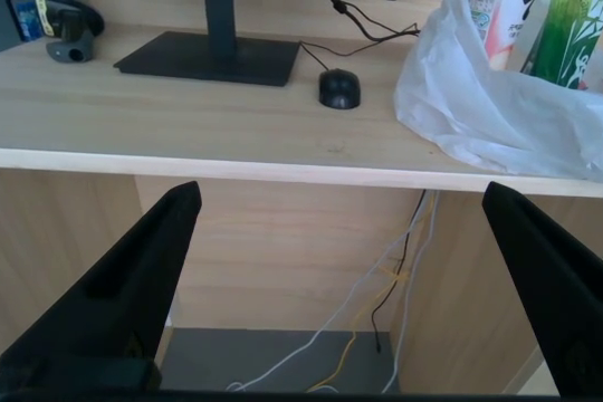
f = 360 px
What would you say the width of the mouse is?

49mm

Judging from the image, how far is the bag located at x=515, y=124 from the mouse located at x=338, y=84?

205mm

